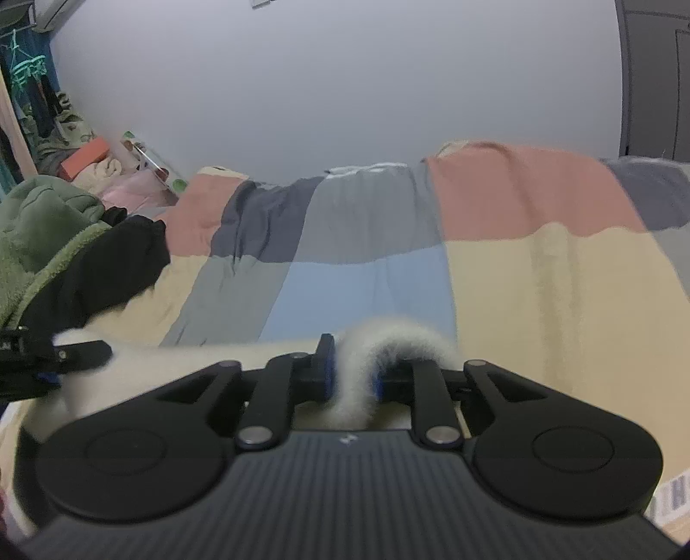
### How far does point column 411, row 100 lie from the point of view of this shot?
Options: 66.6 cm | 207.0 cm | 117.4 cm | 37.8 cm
117.4 cm

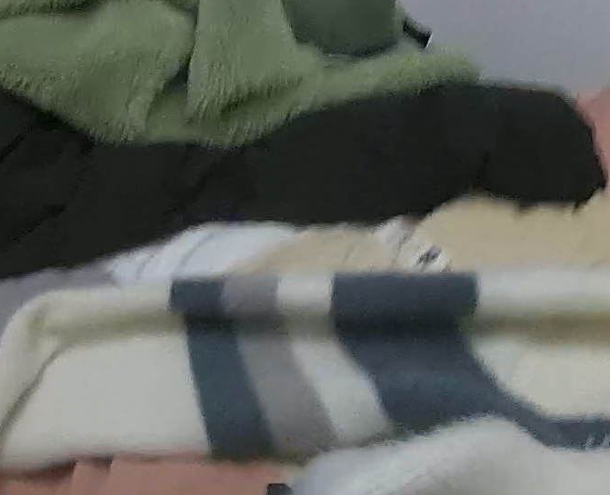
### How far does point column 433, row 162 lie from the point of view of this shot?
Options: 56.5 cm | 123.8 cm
56.5 cm

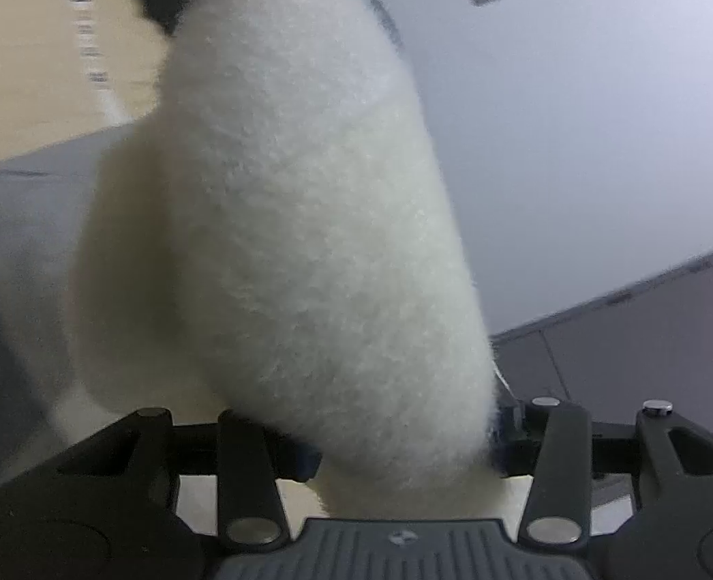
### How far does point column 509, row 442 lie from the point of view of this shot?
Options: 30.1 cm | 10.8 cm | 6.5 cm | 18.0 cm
10.8 cm

